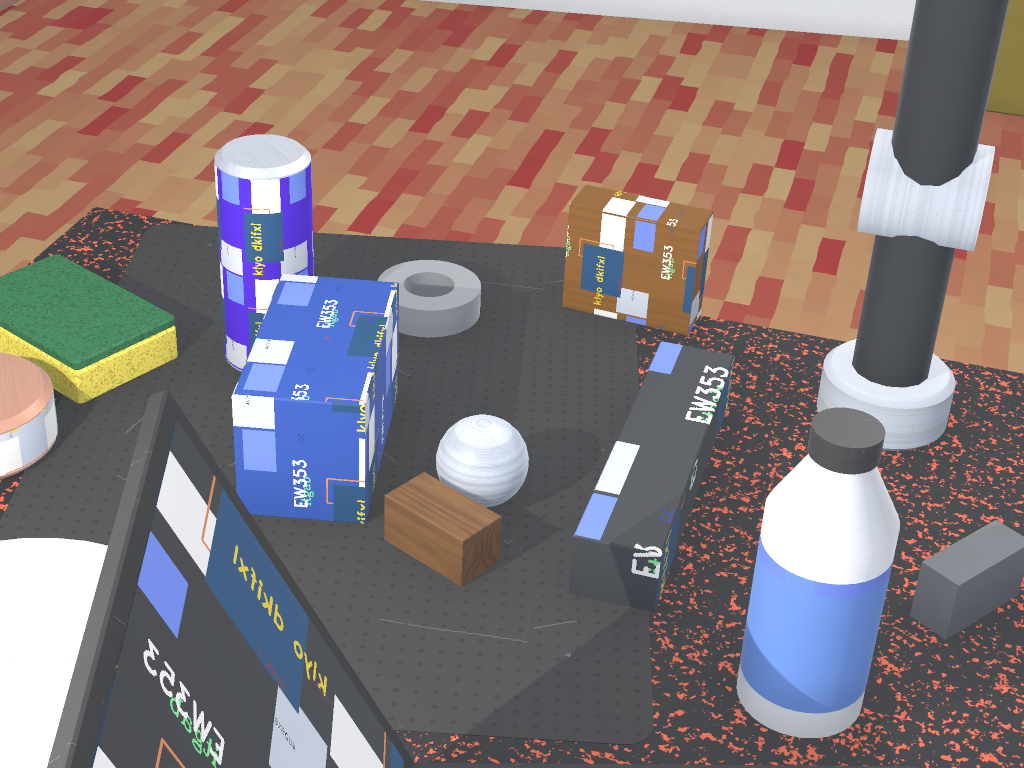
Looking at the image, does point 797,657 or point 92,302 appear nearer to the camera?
point 797,657

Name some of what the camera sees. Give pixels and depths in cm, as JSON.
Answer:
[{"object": "ball", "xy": [483, 459], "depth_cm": 83.5}, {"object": "can", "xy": [260, 229], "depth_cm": 90.5}]

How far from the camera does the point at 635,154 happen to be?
311.5 cm

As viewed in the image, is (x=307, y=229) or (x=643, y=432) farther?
(x=307, y=229)

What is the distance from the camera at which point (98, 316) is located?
95.5 cm

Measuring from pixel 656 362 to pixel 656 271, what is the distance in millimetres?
100

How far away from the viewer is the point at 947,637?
793mm

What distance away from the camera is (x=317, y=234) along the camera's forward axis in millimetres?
1117

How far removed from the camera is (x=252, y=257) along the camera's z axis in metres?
0.914

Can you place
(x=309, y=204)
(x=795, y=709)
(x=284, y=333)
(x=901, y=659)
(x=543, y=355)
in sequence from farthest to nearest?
(x=543, y=355) > (x=309, y=204) > (x=284, y=333) > (x=901, y=659) > (x=795, y=709)

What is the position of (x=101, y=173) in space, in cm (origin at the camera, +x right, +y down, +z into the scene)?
(-73.2, -37.6, 294.2)

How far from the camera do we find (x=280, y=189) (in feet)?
2.937

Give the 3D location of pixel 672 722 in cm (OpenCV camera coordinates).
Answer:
(7.2, 15.1, 73.7)

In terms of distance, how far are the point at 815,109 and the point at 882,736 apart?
8.983ft

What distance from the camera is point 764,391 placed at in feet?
3.199

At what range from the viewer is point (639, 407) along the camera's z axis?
34.92 inches

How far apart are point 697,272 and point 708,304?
164.7 centimetres

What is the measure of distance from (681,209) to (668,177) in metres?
2.055
